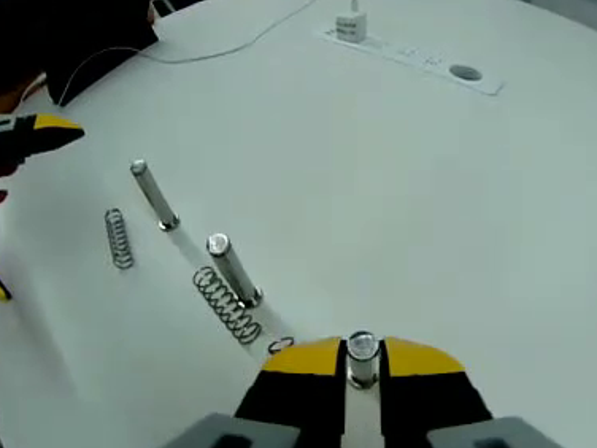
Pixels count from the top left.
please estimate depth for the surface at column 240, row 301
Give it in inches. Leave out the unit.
7.6

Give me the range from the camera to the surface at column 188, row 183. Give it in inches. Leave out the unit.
10.5

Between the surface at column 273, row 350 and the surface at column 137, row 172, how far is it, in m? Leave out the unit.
0.134

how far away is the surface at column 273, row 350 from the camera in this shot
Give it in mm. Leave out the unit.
175

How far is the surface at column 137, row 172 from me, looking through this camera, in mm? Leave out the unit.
195

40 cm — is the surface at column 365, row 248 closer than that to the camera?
Yes.

